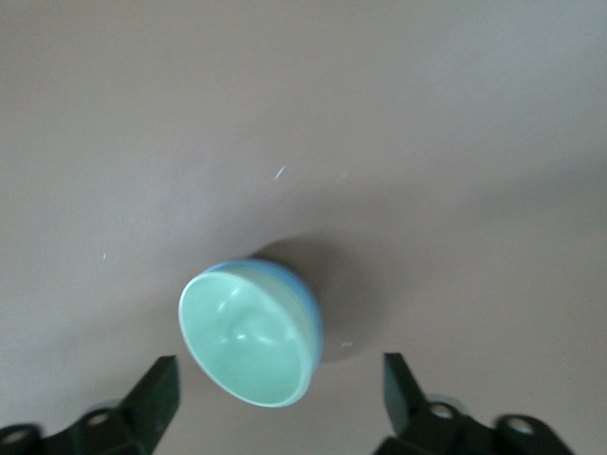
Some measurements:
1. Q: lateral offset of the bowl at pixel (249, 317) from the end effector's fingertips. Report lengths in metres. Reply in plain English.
Approximately 0.04 metres left.
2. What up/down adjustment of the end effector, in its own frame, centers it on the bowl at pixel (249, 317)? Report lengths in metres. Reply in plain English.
Shift 0.04 metres down.
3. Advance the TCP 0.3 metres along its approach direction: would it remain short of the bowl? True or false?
False.
